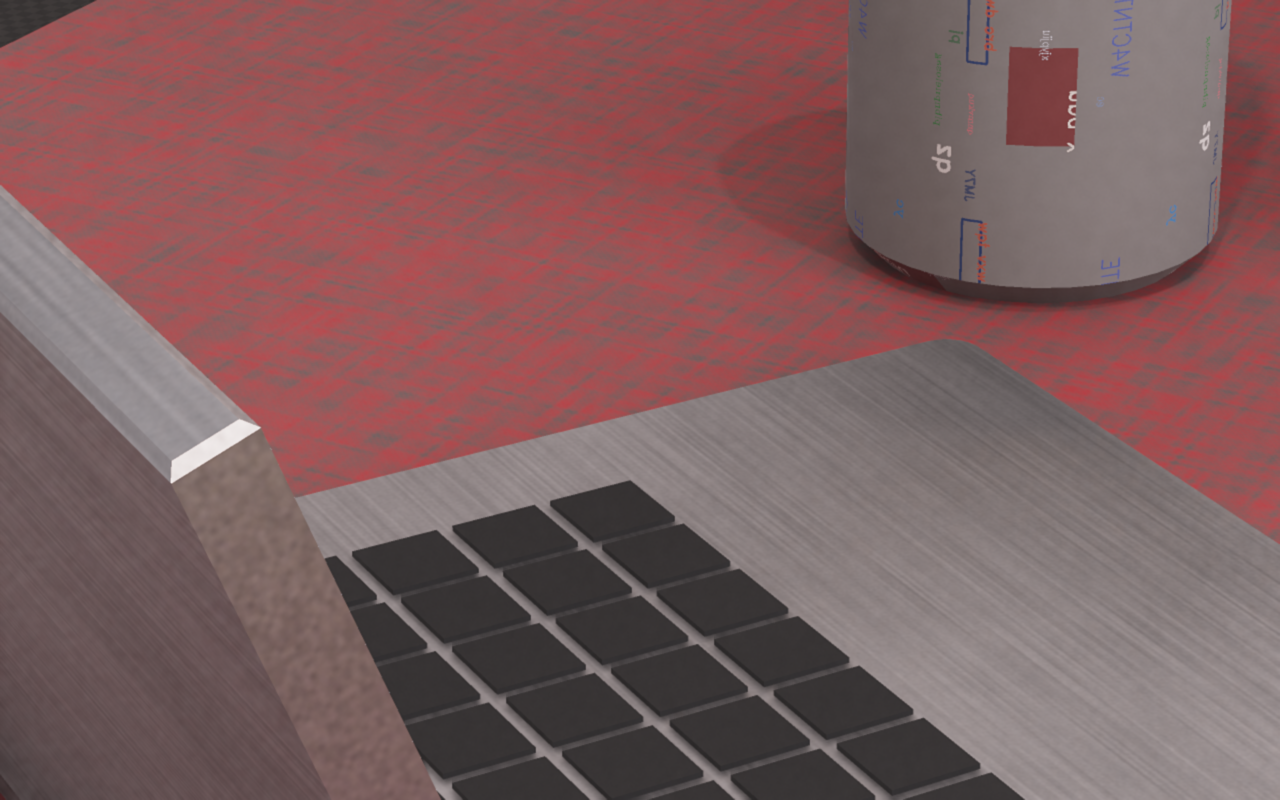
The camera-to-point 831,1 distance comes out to 942 millimetres.
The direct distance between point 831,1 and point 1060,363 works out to 211 millimetres.
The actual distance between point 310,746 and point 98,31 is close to 640 millimetres.
